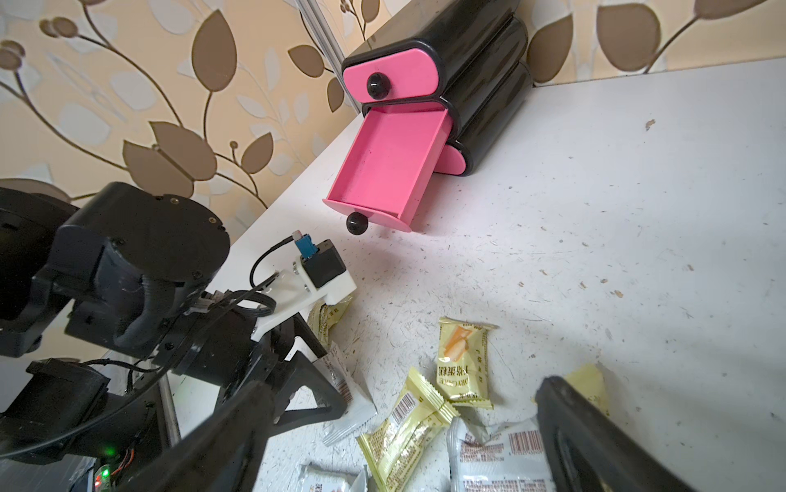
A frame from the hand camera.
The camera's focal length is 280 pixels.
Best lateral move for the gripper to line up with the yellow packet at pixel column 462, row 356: right.
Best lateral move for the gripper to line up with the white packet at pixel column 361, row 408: left.
